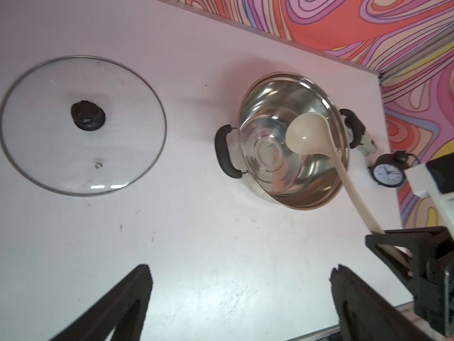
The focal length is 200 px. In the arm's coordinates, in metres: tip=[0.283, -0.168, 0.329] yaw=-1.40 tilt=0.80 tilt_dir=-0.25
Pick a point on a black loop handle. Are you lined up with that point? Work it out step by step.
Black loop handle: pixel (221, 144)
Spot straight below the gripper: (179, 233)
Offset right in the picture ≈ 0.043 m
Offset up in the picture ≈ 0.134 m
Picture right, in the arm's axes = (cos(yaw), sin(yaw)) = (cos(-1.40), sin(-1.40)) = (0.170, -0.985)
Picture up, in the arm's axes = (-sin(yaw), cos(yaw)) = (0.985, 0.170)
Move = offset right * picture right + offset up * picture up = 0.043 * (0.170, -0.985) + 0.134 * (0.985, 0.170) = (0.139, -0.020) m
Goal = tip + move = (0.283, -0.168) + (0.139, -0.020) = (0.422, -0.188) m
Distance to move = sqrt(0.139^2 + (-0.020)^2) = 0.140 m
Lined up (within 0.02 m)? 0.140 >= 0.02, so no
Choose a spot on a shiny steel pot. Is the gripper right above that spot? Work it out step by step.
Shiny steel pot: pixel (296, 179)
Spot straight below the gripper: (179, 233)
Offset right in the picture ≈ 0.278 m
Offset up in the picture ≈ 0.113 m
Picture right, in the arm's axes = (cos(yaw), sin(yaw)) = (cos(-1.40), sin(-1.40)) = (0.170, -0.985)
Picture up, in the arm's axes = (-sin(yaw), cos(yaw)) = (0.985, 0.170)
Move = offset right * picture right + offset up * picture up = 0.278 * (0.170, -0.985) + 0.113 * (0.985, 0.170) = (0.159, -0.255) m
Goal = tip + move = (0.283, -0.168) + (0.159, -0.255) = (0.442, -0.423) m
Distance to move = sqrt(0.159^2 + (-0.255)^2) = 0.301 m
Lined up (within 0.02 m)? 0.301 >= 0.02, so no
